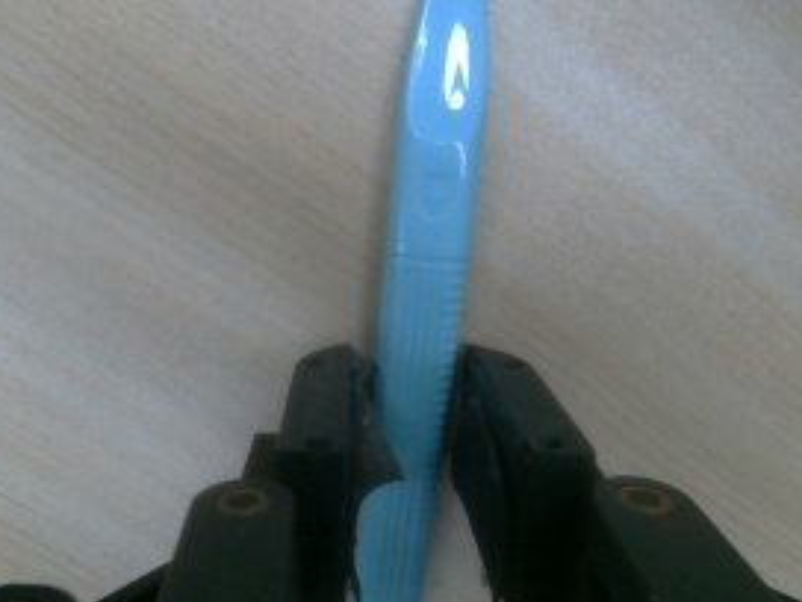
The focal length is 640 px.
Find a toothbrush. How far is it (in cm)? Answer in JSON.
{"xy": [440, 193], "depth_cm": 10.4}
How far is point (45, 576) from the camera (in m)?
0.134
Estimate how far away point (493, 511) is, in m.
0.080
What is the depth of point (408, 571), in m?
0.104
